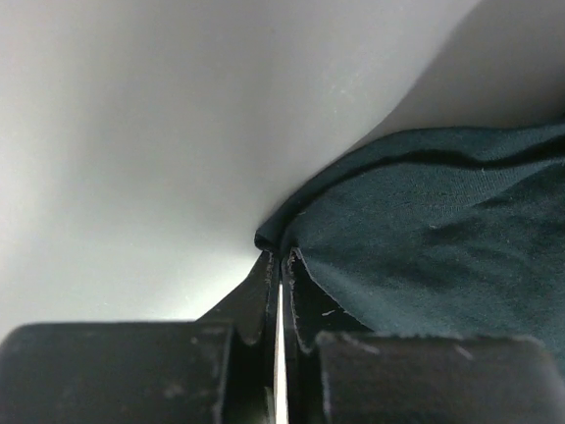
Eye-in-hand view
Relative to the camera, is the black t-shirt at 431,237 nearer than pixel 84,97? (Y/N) N
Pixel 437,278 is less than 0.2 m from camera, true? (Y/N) Y
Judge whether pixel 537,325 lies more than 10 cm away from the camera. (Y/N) Y
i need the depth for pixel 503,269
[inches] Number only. 5.7
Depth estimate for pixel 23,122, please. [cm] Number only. 10.7
